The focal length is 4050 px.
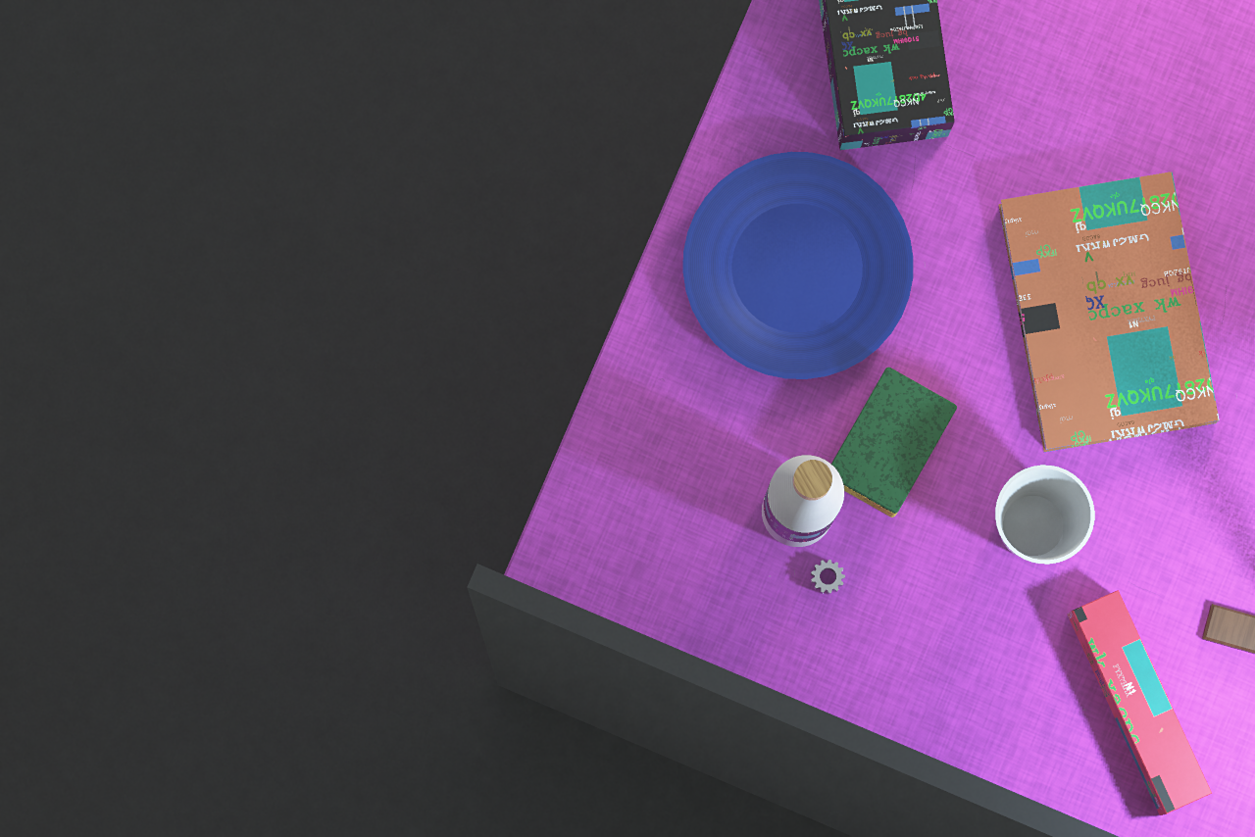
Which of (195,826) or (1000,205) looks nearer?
(1000,205)

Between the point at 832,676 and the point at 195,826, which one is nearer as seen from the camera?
the point at 832,676

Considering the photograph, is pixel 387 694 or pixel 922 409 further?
pixel 387 694

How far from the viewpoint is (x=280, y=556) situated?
4.285m

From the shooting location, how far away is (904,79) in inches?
132.00

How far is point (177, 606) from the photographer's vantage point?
4277 millimetres

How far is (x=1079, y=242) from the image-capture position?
3379 millimetres

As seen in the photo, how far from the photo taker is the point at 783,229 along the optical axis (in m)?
3.395

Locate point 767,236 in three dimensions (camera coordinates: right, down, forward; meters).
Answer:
(0.117, -0.152, 3.394)

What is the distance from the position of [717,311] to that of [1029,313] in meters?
0.260

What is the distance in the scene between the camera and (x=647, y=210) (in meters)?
4.338

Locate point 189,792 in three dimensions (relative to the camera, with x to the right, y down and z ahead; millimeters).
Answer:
(-459, 393, 4252)

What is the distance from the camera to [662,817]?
425.3 cm

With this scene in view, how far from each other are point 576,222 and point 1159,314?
1.092 m

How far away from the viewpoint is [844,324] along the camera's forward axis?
3381mm

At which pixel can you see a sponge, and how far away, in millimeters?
(891, 441), 3338 millimeters

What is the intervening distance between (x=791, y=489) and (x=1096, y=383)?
0.331m

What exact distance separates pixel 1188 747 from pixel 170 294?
144.4cm

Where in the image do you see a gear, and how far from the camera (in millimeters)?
(832, 568), 3348 millimeters
